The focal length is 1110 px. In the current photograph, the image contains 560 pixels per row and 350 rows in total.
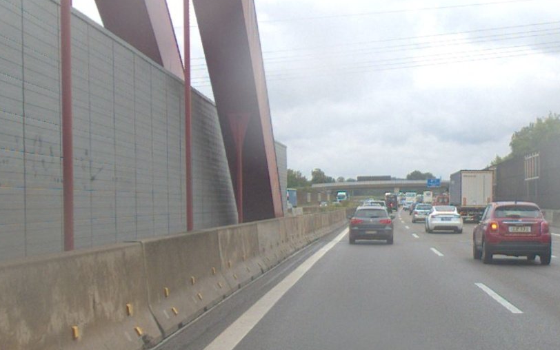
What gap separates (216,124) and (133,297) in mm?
26212

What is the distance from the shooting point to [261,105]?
112 ft

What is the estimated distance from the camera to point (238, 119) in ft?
113

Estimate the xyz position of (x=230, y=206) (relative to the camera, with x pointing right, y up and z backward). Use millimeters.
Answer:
(-1781, -1100, -40864)

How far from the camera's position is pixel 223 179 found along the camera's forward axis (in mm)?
38969

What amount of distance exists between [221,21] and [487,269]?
9963 millimetres

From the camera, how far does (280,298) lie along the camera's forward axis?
17.8 m

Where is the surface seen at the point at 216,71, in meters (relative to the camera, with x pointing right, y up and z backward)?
(-1.82, 2.84, -32.72)

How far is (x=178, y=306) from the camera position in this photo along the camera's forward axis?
43.7 ft

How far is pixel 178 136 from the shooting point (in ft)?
98.2

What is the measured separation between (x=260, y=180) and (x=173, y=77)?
29.7 ft

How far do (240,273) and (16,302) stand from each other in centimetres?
1181

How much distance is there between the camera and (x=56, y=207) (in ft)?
59.9

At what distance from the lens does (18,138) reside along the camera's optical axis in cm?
1646

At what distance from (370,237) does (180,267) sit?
2764 cm

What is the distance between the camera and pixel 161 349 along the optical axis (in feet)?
37.6

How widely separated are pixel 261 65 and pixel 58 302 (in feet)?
85.6

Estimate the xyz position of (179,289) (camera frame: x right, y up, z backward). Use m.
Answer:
(-1.21, -1.33, -13.72)
